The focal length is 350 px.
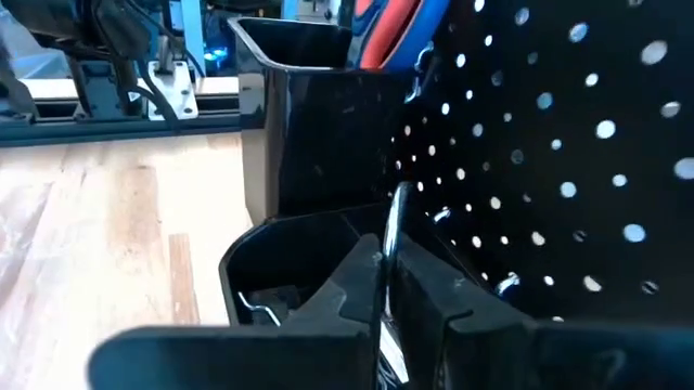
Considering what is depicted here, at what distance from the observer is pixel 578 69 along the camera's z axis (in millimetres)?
127

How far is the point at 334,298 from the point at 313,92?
0.11 meters

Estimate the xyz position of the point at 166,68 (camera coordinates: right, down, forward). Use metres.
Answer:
(-0.233, -0.162, 0.452)

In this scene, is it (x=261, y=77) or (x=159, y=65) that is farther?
(x=159, y=65)

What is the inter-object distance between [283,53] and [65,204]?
0.23 metres

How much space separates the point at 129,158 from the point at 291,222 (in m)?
0.25

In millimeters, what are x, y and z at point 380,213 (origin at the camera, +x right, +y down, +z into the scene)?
(20, 12, 207)

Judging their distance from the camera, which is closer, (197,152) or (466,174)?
(466,174)

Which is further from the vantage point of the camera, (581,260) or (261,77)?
(261,77)

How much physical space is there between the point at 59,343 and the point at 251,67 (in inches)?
7.38

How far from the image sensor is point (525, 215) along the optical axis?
156 millimetres

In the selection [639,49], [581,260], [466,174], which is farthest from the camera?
[466,174]

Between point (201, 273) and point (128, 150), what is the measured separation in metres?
0.19

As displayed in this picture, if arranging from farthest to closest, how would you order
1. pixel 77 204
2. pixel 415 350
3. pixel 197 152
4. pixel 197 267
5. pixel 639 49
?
1. pixel 197 152
2. pixel 77 204
3. pixel 197 267
4. pixel 639 49
5. pixel 415 350

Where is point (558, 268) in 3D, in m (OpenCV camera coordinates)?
(0.089, 0.031, 0.145)

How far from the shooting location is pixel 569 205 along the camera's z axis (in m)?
0.14

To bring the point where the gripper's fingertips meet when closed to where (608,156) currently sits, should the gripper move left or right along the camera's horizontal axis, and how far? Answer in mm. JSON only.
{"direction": "right", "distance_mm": 82}

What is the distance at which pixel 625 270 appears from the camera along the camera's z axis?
0.12 metres

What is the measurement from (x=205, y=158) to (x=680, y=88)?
1.176 feet

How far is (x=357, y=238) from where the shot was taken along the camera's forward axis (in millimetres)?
202

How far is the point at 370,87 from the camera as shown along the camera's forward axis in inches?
6.64

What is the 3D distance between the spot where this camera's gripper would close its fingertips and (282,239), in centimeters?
8.6

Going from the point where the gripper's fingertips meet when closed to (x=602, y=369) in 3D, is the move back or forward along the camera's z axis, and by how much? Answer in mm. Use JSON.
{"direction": "back", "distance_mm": 74}

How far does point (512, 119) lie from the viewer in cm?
15.4

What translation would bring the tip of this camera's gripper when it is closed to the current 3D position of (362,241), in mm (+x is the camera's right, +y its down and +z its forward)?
(-6, -5, -12)

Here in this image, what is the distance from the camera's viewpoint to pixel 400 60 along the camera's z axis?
0.17 meters

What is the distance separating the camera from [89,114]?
14.10 inches
